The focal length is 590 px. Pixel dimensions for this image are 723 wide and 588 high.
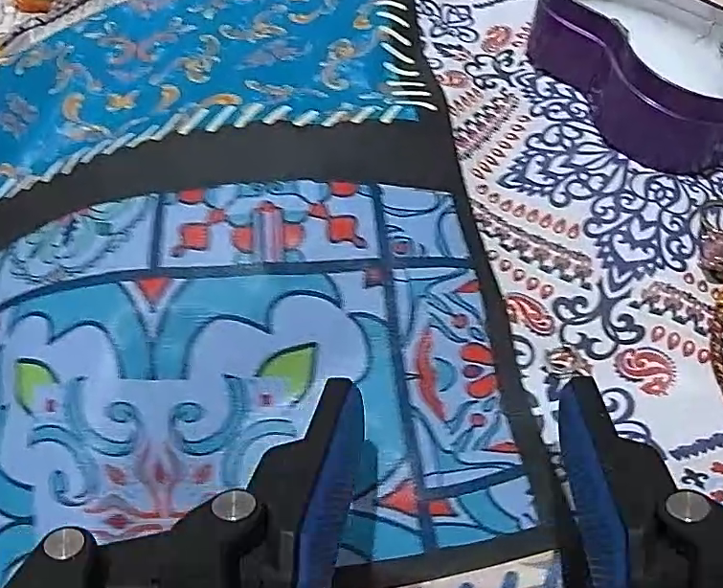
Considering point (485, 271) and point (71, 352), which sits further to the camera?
point (485, 271)

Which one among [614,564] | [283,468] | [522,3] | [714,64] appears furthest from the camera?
[522,3]

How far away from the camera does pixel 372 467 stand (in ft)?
0.482

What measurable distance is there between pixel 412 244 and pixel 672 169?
0.329 ft

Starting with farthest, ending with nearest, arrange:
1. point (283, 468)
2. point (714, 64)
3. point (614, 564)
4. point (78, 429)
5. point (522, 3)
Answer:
point (522, 3), point (714, 64), point (78, 429), point (283, 468), point (614, 564)

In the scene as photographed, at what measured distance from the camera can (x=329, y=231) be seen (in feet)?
0.570

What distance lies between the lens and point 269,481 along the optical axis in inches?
3.67

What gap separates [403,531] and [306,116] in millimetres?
139

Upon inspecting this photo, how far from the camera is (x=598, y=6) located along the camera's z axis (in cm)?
21.1

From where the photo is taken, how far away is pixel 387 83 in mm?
226

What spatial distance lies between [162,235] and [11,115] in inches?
5.74

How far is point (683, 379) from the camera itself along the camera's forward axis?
146 mm

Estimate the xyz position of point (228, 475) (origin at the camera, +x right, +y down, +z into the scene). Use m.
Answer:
(-0.035, 0.046, 0.145)

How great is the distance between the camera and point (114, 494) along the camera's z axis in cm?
13.5

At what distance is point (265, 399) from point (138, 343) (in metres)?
0.038

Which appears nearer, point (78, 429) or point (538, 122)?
point (78, 429)

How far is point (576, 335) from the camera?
0.539 ft

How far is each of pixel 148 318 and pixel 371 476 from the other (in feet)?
0.238

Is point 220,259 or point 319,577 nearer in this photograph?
point 319,577

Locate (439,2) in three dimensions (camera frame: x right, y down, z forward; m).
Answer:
(0.033, -0.138, 0.253)

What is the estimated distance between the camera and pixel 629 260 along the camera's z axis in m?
0.170

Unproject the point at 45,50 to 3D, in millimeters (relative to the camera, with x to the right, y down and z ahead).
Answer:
(-163, -114, 246)

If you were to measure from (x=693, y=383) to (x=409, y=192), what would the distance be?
106 millimetres
